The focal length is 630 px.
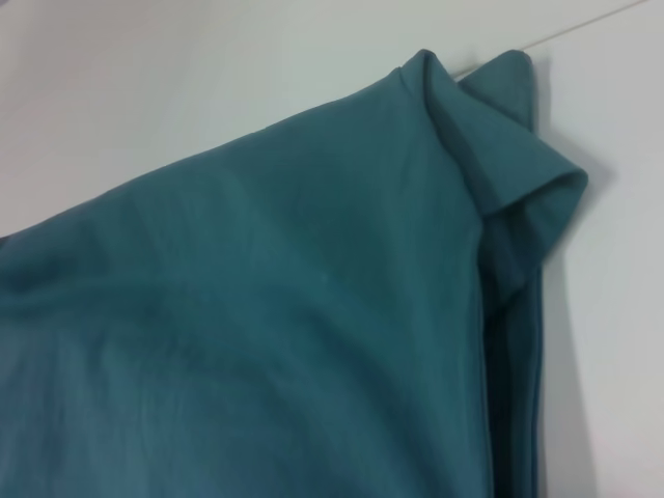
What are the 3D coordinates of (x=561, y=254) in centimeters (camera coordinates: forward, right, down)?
(25.6, 9.1, 0.1)

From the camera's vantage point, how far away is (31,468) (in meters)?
0.35

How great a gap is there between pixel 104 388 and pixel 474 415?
0.21m

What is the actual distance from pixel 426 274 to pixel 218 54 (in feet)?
1.05

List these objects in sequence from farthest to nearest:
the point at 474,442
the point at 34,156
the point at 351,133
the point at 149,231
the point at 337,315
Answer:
the point at 34,156 > the point at 149,231 > the point at 351,133 > the point at 337,315 > the point at 474,442

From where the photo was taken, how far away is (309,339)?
28.5cm

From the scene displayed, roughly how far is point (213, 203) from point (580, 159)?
210 mm

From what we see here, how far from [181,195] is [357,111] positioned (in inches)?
5.01

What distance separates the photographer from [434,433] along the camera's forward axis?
0.23 metres

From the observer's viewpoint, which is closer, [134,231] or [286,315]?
[286,315]

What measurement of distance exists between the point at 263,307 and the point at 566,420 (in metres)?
0.15

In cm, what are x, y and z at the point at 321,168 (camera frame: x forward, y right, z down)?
(35.0, -0.9, -4.7)

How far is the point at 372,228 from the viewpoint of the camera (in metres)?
0.31

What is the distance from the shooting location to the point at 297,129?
0.38 metres

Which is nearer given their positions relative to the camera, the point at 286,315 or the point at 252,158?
the point at 286,315

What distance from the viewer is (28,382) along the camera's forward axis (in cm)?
39.7

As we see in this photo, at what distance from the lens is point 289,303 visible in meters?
0.31

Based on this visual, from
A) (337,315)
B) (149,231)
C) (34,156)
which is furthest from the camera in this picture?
(34,156)

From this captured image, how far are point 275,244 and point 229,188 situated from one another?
0.219 ft

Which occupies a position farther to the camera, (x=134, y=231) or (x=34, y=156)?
(x=34, y=156)

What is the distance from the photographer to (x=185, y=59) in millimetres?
539

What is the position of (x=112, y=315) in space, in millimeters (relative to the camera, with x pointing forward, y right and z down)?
(380, -135, 39)

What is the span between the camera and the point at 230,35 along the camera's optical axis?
1.695ft
